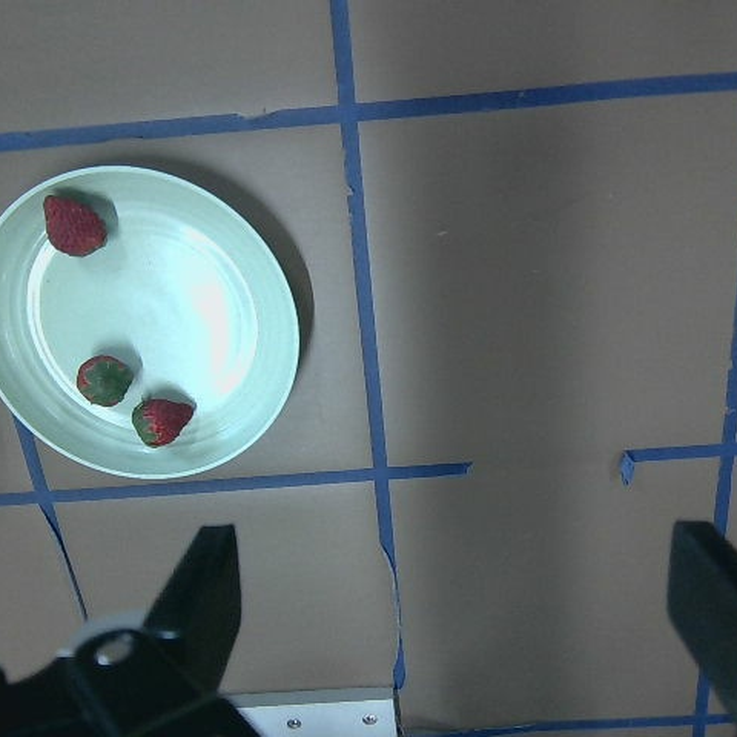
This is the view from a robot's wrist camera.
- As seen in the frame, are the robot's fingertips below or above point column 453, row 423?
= Below
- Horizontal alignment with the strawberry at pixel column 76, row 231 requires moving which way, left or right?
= left
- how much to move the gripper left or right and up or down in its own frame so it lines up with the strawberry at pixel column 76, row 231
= Left: 20.1 centimetres, up: 6.3 centimetres
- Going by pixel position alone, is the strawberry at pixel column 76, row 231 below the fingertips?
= No
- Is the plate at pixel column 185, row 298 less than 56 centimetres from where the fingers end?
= Yes
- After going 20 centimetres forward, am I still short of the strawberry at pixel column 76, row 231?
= Yes
